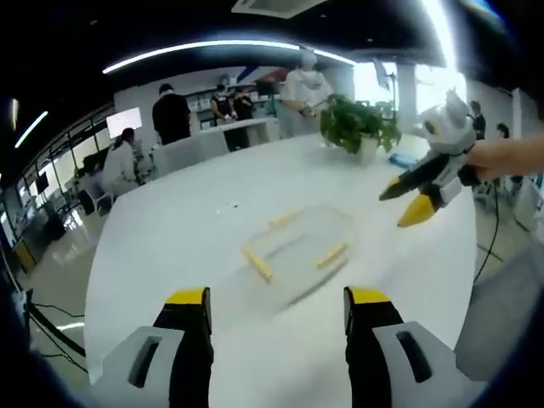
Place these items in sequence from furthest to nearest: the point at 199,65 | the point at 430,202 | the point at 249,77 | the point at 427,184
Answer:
the point at 249,77, the point at 199,65, the point at 427,184, the point at 430,202

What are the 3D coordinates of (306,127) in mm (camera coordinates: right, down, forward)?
(249, -653, 1418)

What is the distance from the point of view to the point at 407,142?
3.537ft

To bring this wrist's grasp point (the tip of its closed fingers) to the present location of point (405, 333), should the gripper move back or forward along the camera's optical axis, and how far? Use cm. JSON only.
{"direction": "back", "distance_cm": 8.1}

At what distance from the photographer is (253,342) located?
0.186 metres

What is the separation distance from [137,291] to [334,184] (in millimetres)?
601

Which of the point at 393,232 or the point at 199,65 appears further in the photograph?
the point at 199,65

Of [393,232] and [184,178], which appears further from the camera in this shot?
[184,178]

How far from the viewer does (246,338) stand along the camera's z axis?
192mm

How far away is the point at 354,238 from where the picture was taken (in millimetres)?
338

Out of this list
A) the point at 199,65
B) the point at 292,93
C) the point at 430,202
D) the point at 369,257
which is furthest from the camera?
the point at 199,65

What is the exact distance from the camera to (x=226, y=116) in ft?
12.008

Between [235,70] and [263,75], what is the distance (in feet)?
2.857

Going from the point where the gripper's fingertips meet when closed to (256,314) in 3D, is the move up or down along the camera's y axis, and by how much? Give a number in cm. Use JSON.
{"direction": "down", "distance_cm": 10.9}

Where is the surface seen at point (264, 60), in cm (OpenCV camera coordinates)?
(-34.9, -411.3, 396.6)

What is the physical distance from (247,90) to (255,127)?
2124mm

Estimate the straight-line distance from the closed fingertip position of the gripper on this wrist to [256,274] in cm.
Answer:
18.3

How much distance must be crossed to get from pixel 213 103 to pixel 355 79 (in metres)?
4.307

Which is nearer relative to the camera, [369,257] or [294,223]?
[369,257]

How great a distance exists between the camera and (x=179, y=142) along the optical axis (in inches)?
34.38

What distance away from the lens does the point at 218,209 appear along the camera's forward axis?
483 mm

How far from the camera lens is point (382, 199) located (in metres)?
0.259

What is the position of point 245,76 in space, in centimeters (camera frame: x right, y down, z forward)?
(-91.8, -368.6, 422.7)

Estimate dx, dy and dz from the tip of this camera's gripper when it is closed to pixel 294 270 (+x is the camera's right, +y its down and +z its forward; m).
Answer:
(0.032, 0.062, 0.167)

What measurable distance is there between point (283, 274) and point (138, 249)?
0.377 metres

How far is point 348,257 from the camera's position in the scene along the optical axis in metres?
0.300

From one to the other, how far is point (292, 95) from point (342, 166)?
1.015 metres
